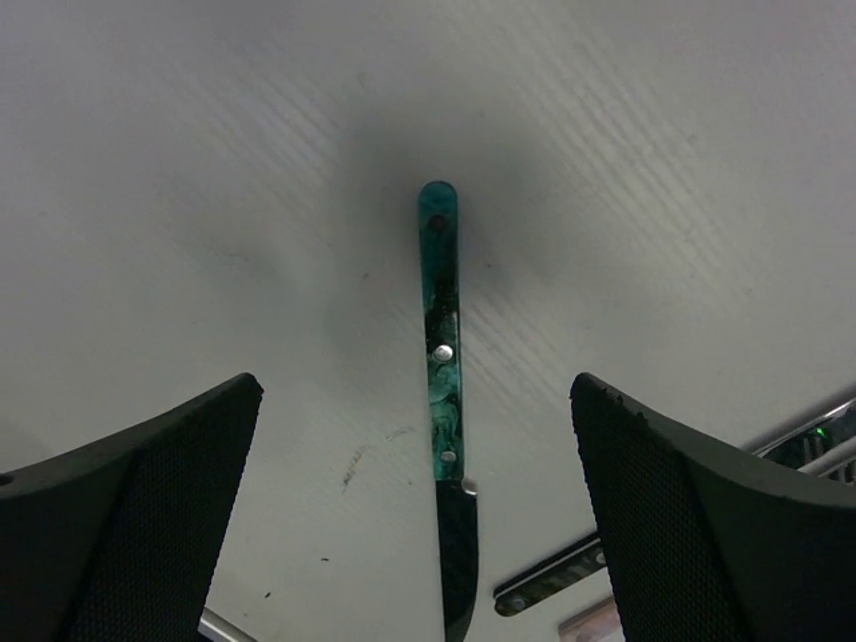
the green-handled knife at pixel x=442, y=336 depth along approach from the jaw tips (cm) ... 3.8
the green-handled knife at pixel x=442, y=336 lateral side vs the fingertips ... right
